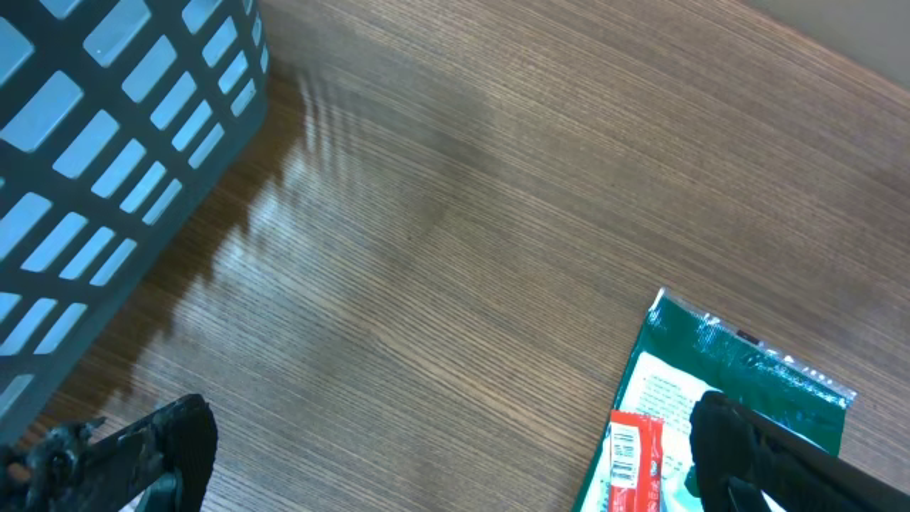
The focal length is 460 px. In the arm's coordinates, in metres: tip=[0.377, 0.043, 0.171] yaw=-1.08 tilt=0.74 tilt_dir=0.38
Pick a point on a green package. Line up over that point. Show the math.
Green package: pixel (697, 356)
Going straight down, the gripper lands at: (420, 400)
Error right in the picture ≈ 0.175 m
Error up in the picture ≈ 0.028 m
Picture right, in the arm's axes = (cos(yaw), sin(yaw)) = (cos(-1.08), sin(-1.08)) = (0.471, -0.882)
Picture up, in the arm's axes = (-sin(yaw), cos(yaw)) = (0.882, 0.471)
Move = error right · picture right + error up · picture up = 0.175 · (0.471, -0.882) + 0.028 · (0.882, 0.471) = (0.107, -0.141) m
Goal = tip + move = (0.377, 0.043) + (0.107, -0.141) = (0.484, -0.098) m
Distance to move = √(0.107² + (-0.141)²) = 0.177 m
Lined up before moving (within 0.02 m)? 0.177 ≥ 0.02, so no
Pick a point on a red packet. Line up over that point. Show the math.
Red packet: pixel (636, 448)
Going straight down, the gripper lands at: (420, 400)
Error right in the picture ≈ 0.129 m
Error up in the picture ≈ -0.027 m
Picture right, in the arm's axes = (cos(yaw), sin(yaw)) = (cos(-1.08), sin(-1.08)) = (0.471, -0.882)
Picture up, in the arm's axes = (-sin(yaw), cos(yaw)) = (0.882, 0.471)
Move = error right · picture right + error up · picture up = 0.129 · (0.471, -0.882) + (-0.027) · (0.882, 0.471) = (0.037, -0.126) m
Goal = tip + move = (0.377, 0.043) + (0.037, -0.126) = (0.414, -0.083) m
Distance to move = √(0.037² + (-0.126)²) = 0.131 m
Lined up before moving (within 0.02 m)? 0.131 ≥ 0.02, so no
